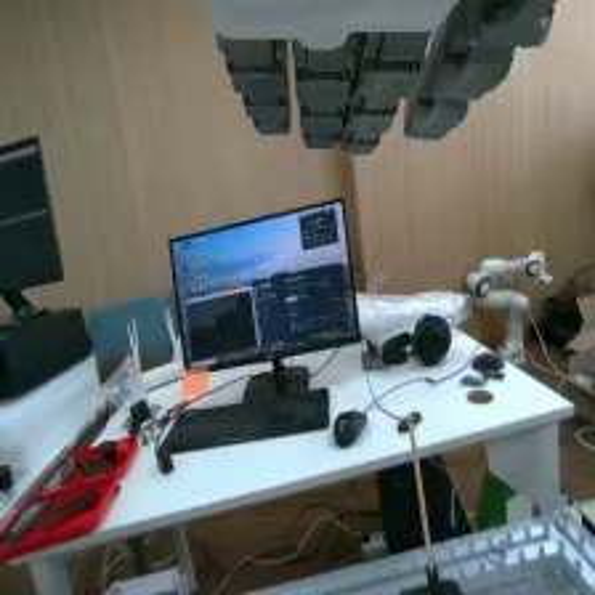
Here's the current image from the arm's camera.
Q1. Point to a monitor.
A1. x=266, y=293

